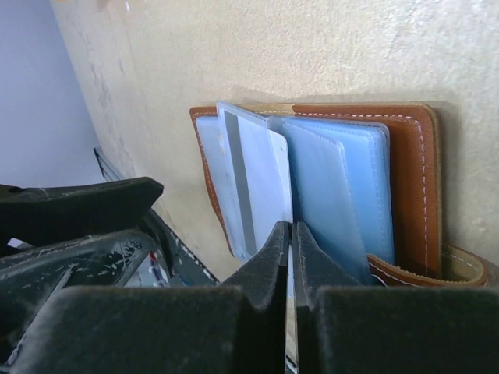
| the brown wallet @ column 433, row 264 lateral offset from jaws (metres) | right 0.04 |
